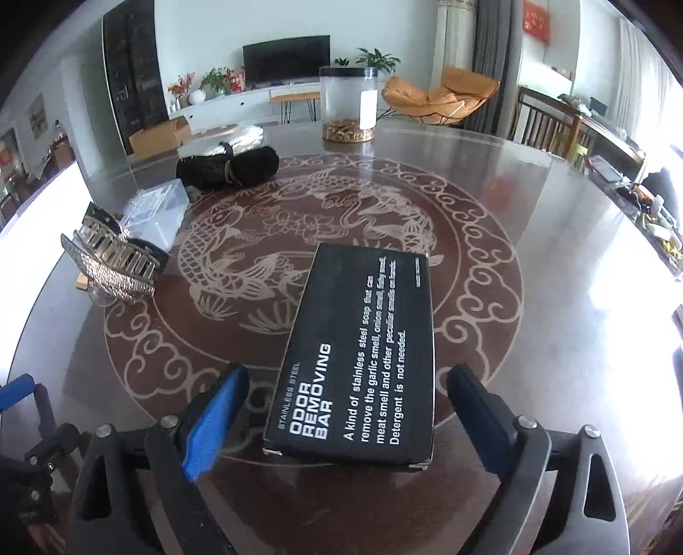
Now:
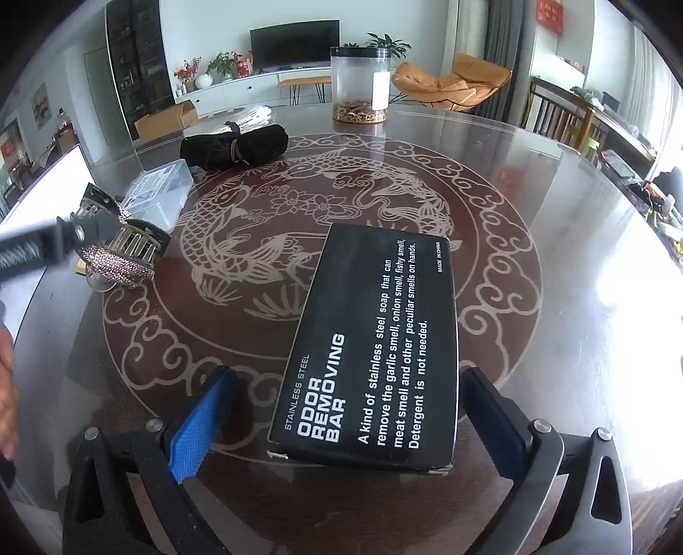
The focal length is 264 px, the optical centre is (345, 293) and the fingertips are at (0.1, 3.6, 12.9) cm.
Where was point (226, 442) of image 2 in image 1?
[225, 445]
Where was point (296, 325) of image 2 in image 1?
[287, 337]
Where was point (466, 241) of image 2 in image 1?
[448, 255]
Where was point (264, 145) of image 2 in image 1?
[256, 166]
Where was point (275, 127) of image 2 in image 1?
[266, 148]
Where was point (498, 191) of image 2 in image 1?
[481, 204]
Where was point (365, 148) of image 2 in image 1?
[353, 168]
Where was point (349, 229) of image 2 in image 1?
[335, 249]
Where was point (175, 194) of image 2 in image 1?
[172, 213]
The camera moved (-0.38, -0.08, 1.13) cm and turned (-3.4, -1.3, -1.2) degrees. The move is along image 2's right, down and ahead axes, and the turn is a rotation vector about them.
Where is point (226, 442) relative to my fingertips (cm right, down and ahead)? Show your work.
Same point in image 1: (225, 445)
Lens distortion: too large to triangulate
Depth ≈ 9.8 cm
Right of the camera ≈ -5.5 cm
Down from the camera ≈ 6.8 cm
From the fingertips = (right, down, depth) − fingertips = (-5.5, 6.8, 9.8) − (0.1, 3.6, 12.9) = (-5.6, 3.2, -3.1) cm
Between the fingers? no
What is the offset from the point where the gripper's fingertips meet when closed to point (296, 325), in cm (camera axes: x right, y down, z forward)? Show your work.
Same point in image 1: (287, 337)
Lens distortion: small
Corrected for the turn = (287, 337) rotated by (3.4, 1.3, 1.2) degrees = (293, 320)
Shift in y = 320 − 325 = -5 px, too small to triangulate
Depth ≈ 13.5 cm
Right of the camera = (x − centre x) × depth ÷ focal length = (296 − 345) × 13.5 ÷ 264 = -2.5 cm
Down from the camera = (y − centre y) × depth ÷ focal length = (325 − 293) × 13.5 ÷ 264 = 1.6 cm
From the fingertips = (right, down, depth) − fingertips = (-2.5, 1.6, 13.5) − (0.1, 3.6, 12.9) = (-2.6, -2.0, 0.6) cm
Between the fingers? maybe
